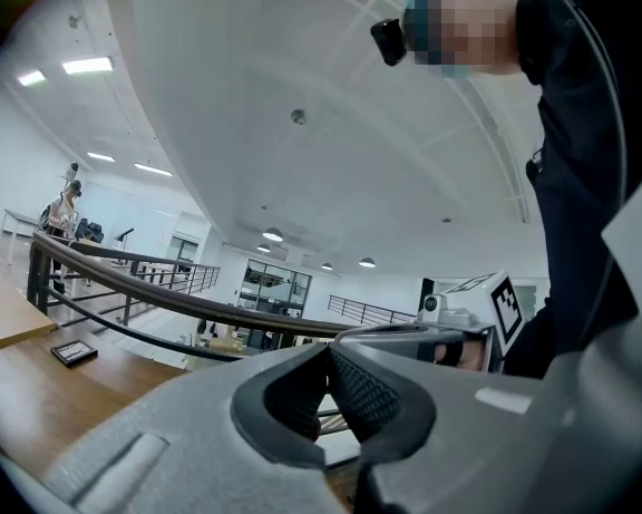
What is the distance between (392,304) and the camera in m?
5.961

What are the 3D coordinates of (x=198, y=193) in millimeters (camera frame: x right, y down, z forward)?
(-2103, -1101, 2471)

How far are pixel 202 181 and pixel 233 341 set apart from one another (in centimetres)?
686.2

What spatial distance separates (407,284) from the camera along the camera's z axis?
5.850m

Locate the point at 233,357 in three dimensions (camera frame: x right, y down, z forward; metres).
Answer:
(-0.415, 0.467, 0.670)

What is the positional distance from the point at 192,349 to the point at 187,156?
2239mm

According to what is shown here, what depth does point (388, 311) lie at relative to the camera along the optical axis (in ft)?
19.238

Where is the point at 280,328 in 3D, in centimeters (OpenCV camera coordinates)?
(-19.7, 34.0, 75.7)

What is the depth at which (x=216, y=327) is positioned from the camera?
22.485ft

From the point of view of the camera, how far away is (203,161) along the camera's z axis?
202.6 cm

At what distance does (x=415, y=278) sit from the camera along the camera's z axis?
18.730 ft

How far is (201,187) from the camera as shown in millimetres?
2442

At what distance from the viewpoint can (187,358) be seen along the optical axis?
4.142 metres

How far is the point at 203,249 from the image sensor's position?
4504 millimetres
